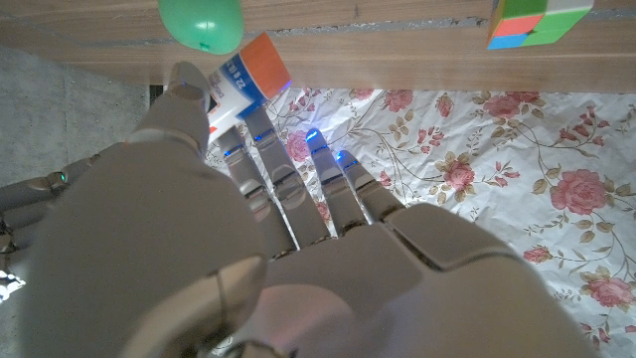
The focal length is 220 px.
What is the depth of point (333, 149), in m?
0.583
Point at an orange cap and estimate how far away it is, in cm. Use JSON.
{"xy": [259, 54], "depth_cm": 12.0}
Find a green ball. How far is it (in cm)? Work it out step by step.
Position in the image: (202, 21)
Endpoints: (166, 27), (242, 27)
Apparent size = 242 - 166 = 76 px
Actual size ≈ 6.5 cm
Depth = focal length × actual size / apparent size = 220 × 6.5 / 76 = 18.8 cm
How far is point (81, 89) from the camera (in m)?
0.624
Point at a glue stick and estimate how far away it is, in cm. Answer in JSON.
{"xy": [239, 89], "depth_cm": 12.1}
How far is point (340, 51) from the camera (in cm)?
36.1
